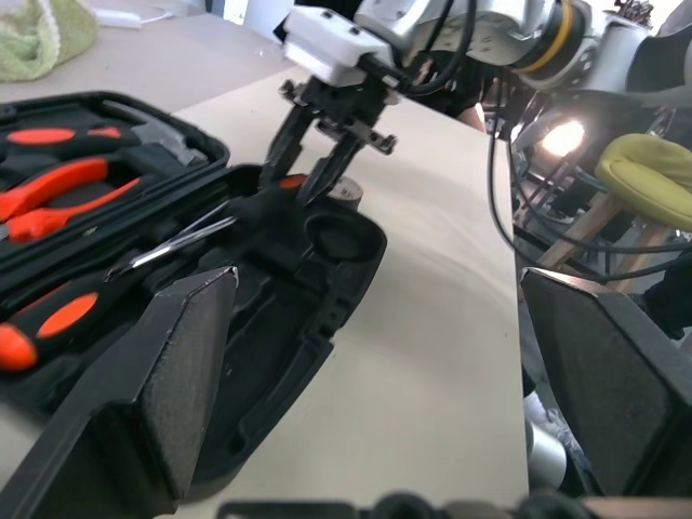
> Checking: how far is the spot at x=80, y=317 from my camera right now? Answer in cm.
19.4 cm.
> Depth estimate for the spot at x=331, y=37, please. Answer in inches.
8.9 in.
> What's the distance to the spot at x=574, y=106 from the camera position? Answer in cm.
34.2 cm.
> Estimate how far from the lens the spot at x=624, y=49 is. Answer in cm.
30.7 cm.
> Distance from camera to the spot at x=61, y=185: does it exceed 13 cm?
Yes.
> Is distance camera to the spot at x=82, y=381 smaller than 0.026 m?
No.
